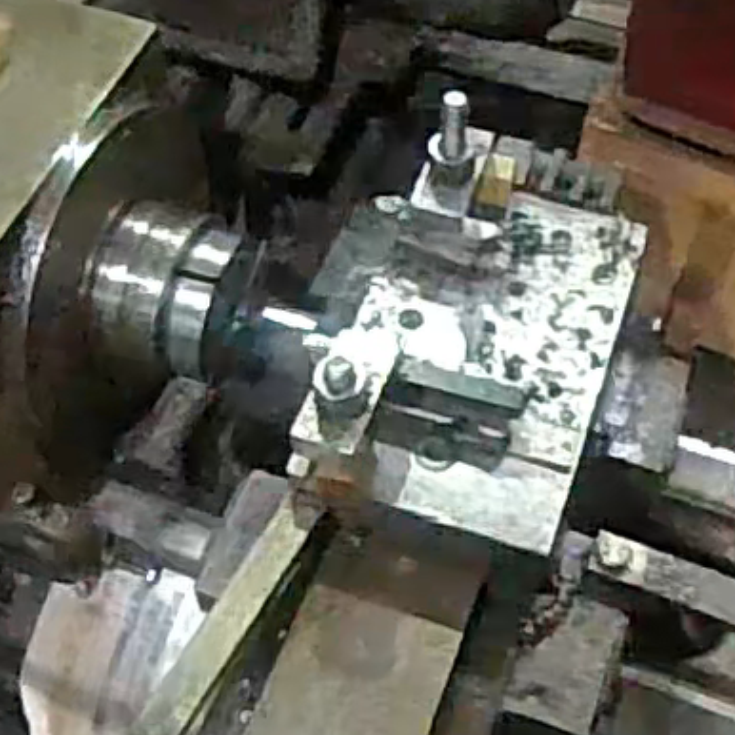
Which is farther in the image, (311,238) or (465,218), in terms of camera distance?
(311,238)

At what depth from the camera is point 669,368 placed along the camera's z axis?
546 mm

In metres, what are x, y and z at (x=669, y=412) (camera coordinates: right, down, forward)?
(0.145, 0.021, 0.535)

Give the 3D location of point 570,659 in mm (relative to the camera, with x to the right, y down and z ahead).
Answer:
(86, 123, 471)

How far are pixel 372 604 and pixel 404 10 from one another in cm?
39.6

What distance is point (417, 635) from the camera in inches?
18.17

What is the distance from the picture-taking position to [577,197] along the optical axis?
0.572 m

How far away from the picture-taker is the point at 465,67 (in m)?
0.903

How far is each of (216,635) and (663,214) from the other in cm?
35.6

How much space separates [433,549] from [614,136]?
0.893 feet

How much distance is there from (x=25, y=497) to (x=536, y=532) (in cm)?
23.6

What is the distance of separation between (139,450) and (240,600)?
0.467 ft

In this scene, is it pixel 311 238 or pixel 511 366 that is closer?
pixel 511 366

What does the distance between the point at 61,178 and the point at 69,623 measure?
0.951 feet

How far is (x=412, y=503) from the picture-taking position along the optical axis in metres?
0.451

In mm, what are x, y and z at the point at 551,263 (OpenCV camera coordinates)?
(86, -49, 516)

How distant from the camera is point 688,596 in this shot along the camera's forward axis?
0.471 m

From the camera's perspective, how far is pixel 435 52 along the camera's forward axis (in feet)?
2.948

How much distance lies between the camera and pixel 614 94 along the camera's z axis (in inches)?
24.01

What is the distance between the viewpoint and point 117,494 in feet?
1.801
